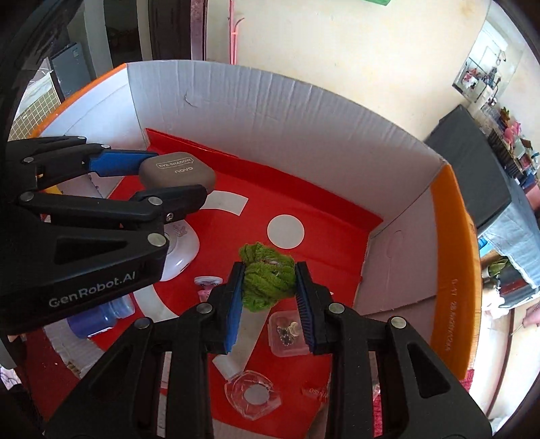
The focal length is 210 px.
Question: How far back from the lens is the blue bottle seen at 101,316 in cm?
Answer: 10.1 cm

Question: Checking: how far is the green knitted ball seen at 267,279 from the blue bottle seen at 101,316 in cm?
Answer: 12.5 cm

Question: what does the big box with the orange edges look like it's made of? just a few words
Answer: cardboard, by the look of it

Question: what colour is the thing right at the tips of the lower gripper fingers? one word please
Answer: green

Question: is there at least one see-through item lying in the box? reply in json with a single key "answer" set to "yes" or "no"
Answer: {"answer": "yes"}

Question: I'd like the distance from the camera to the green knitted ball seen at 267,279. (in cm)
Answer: 10.3 cm

